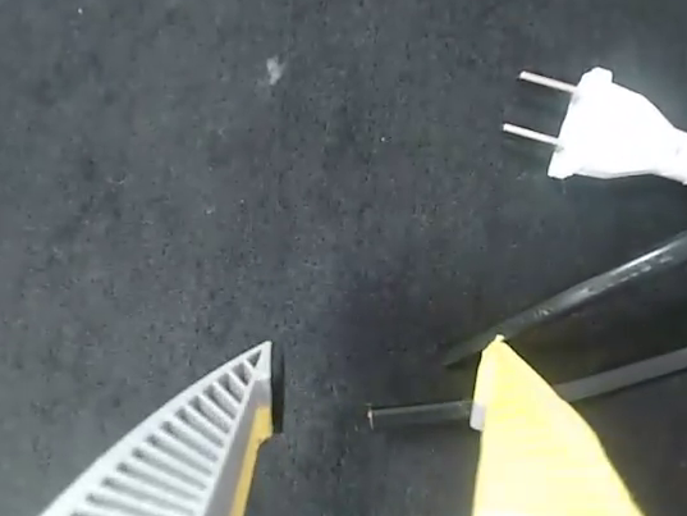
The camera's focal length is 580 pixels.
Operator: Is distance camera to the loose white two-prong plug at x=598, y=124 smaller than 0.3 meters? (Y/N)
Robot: Y
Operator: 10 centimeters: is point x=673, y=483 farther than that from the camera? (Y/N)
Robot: Y
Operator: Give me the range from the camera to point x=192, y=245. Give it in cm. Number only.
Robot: 15.2
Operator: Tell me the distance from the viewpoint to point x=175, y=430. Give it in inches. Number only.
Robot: 3.8
